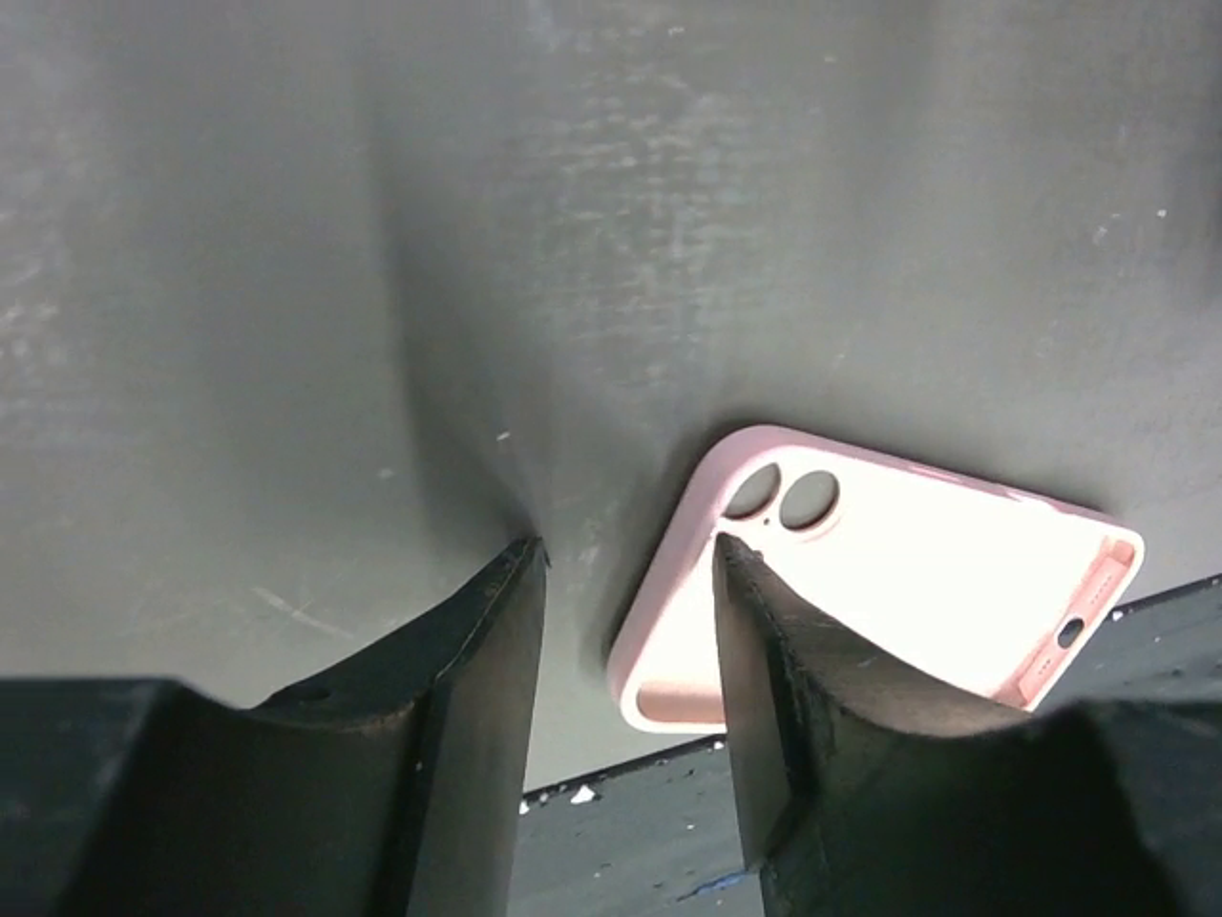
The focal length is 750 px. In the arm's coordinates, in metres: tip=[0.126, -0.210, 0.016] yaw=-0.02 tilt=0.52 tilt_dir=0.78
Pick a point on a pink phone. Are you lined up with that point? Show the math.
Pink phone: at (978, 581)
Spot straight below the gripper: (612, 535)
Offset right in the image ≈ 0.109 m
Offset up in the image ≈ -0.043 m
Image right, in the arm's axes = (cos(yaw), sin(yaw)) = (cos(-0.02), sin(-0.02)) = (1.000, -0.020)
Image up, in the arm's axes = (-sin(yaw), cos(yaw)) = (0.020, 1.000)
Move = offset right × image right + offset up × image up = 0.109 × (1.000, -0.020) + (-0.043) × (0.020, 1.000) = (0.108, -0.045) m
Goal = tip + move = (0.126, -0.210) + (0.108, -0.045) = (0.234, -0.255) m
Length of the move = √(0.108² + (-0.045)²) = 0.117 m
Lined up (within 0.02 m)? 0.117 ≥ 0.02, so no
